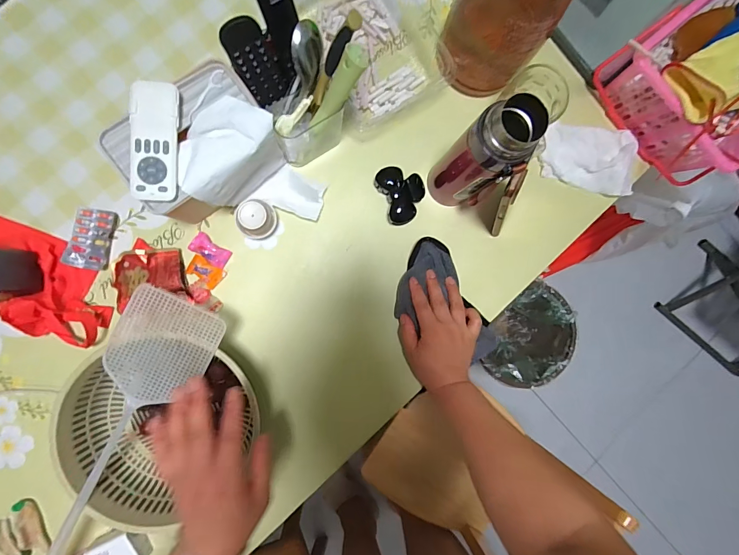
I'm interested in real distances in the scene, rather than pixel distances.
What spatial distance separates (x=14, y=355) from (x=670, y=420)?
5.819ft

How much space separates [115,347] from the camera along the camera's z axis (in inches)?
15.89

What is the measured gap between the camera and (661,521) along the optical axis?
1393 mm

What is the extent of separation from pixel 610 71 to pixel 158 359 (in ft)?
2.38

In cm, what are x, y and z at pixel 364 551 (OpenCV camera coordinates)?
(-1.1, 56.1, 73.9)

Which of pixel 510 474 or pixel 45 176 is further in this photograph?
pixel 45 176

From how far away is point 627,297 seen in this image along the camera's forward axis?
135.3 cm

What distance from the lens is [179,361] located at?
422 mm

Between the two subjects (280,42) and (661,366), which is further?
(661,366)

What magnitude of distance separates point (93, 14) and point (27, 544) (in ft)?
2.25

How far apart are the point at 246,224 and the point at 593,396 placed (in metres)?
1.60

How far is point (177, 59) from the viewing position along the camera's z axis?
0.50 metres

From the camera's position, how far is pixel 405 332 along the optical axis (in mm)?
498

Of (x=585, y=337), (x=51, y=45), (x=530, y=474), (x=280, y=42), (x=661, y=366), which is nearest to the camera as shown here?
(x=530, y=474)

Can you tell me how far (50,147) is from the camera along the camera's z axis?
1.563 feet

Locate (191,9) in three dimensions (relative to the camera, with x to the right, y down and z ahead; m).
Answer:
(-0.246, -0.370, 0.498)

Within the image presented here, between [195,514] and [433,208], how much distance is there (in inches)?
17.86

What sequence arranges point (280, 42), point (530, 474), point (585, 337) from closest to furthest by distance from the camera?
point (530, 474)
point (280, 42)
point (585, 337)

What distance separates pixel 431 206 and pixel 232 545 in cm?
46.0

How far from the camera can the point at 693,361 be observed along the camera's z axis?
1.17 metres

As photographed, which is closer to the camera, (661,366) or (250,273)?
(250,273)

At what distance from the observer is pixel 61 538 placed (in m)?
0.39

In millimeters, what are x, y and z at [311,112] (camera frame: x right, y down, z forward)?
(-72, -204, 447)
